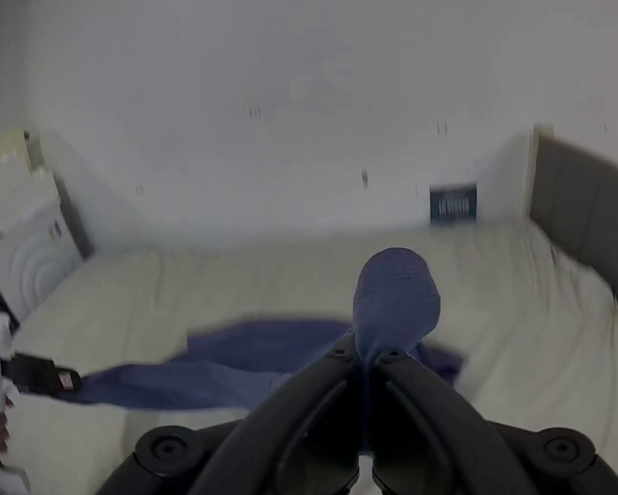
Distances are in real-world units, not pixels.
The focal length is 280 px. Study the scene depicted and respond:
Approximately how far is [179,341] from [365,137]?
78.7 cm

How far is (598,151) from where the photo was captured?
636 millimetres

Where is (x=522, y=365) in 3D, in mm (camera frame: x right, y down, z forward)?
(337, 211, 341)

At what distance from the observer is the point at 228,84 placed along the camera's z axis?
80.8 cm

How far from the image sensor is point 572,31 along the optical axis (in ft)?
1.437

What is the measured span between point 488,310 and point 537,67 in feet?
2.745

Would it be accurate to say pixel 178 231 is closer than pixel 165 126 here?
No

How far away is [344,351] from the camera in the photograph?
0.098 meters

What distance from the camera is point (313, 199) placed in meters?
0.976

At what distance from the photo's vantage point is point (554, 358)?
31.7 centimetres

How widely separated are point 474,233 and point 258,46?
0.893 metres

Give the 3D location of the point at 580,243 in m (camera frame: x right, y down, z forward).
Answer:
(0.648, 0.013, 0.451)

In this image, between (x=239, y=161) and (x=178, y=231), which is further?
(x=178, y=231)

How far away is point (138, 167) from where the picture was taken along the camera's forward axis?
1034 mm

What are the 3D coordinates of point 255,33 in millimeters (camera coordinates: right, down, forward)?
(-208, -663, 706)

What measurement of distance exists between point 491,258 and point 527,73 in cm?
65.7

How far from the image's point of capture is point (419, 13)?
0.584 meters

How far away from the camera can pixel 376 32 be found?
25.45 inches

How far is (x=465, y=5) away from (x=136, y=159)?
4.437ft

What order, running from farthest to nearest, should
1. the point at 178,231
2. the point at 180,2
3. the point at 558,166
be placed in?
the point at 178,231 > the point at 180,2 > the point at 558,166

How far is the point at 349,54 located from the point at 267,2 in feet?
1.078

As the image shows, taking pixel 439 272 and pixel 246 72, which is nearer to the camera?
pixel 439 272

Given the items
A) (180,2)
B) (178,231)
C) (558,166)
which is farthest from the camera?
(178,231)
